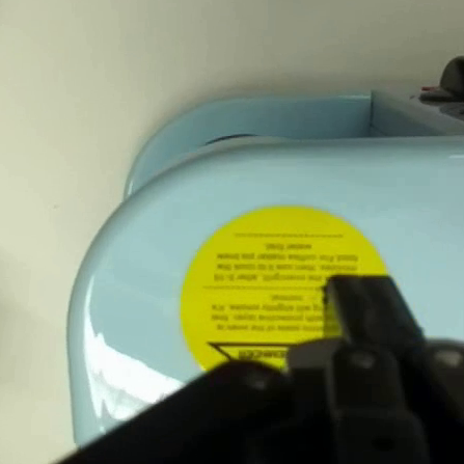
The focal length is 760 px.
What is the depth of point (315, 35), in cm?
41.5
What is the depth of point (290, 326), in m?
0.23
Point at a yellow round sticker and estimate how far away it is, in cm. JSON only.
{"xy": [267, 262], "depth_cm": 23.0}
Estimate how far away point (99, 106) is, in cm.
42.4
